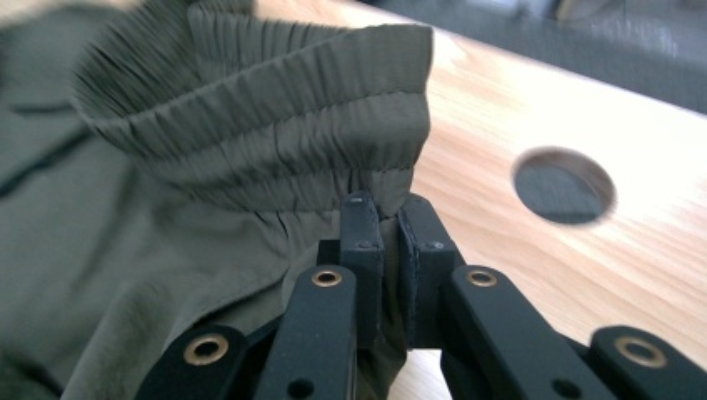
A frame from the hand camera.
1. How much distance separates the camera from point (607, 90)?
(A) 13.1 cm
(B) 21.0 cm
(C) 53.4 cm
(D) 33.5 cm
(B) 21.0 cm
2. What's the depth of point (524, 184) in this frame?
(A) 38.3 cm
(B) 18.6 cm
(B) 18.6 cm
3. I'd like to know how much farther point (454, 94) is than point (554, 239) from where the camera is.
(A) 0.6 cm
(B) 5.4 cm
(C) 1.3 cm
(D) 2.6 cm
(B) 5.4 cm
